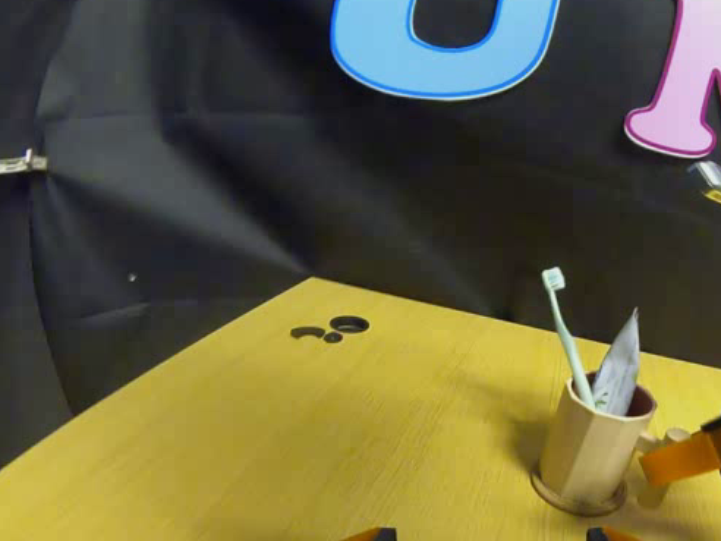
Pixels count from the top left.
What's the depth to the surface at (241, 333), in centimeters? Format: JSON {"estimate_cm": 59.5}
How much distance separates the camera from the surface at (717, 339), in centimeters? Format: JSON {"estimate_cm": 54.2}
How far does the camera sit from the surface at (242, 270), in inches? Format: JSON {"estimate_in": 30.4}
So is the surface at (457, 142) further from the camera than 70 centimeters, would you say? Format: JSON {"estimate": false}
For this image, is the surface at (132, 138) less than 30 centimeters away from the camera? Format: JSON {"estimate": false}
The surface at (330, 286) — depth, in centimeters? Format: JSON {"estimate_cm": 78.4}
